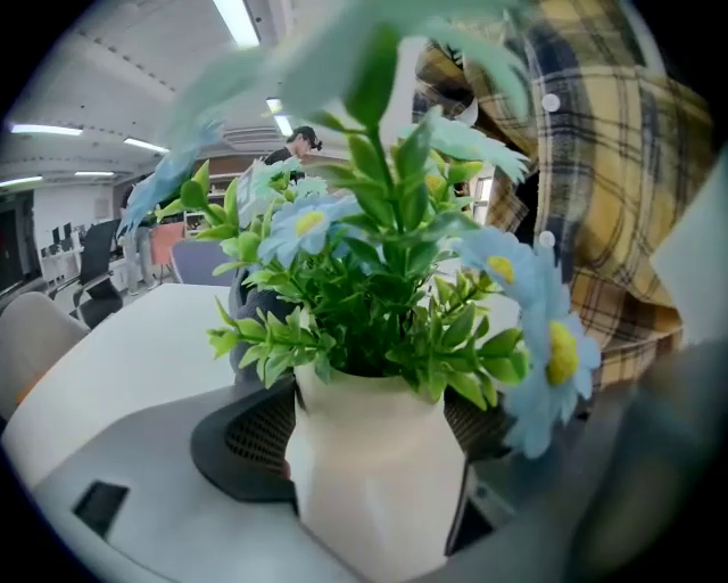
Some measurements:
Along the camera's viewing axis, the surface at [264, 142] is 2.78 meters out.
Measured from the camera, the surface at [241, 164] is 2.96 meters away.
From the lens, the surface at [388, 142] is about 3.03 meters away.
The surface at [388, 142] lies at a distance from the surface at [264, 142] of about 2.77 meters.
